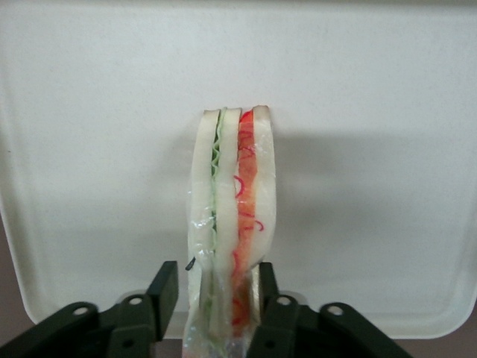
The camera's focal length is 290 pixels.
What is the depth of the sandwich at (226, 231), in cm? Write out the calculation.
Real span ≈ 4.7 cm
Edges: (188, 230), (274, 233)
Span in pixels = √((274 − 188)² + (233 − 230)²) = 86 px
Depth = focal length × real span ÷ span in pixels = 290 × 4.7 ÷ 86 = 15.8 cm
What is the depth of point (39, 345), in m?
0.091
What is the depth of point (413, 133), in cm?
20.8
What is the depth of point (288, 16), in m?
0.185
